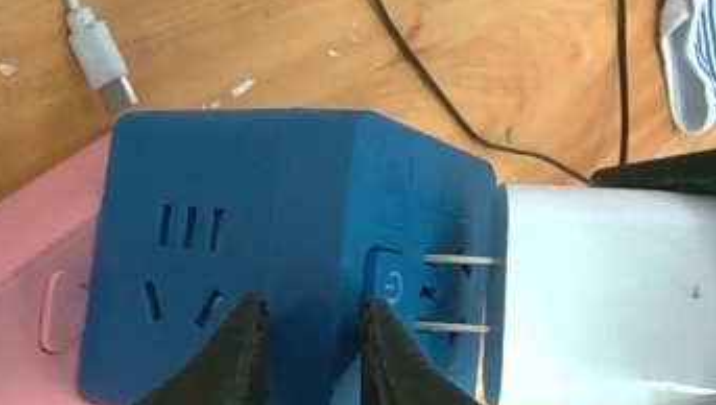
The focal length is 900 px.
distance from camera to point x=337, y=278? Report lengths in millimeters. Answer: 146 millimeters
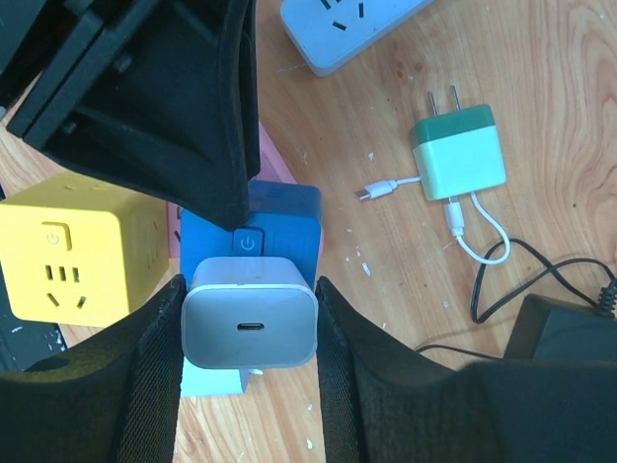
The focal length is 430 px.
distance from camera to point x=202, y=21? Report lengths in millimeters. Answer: 102 millimeters
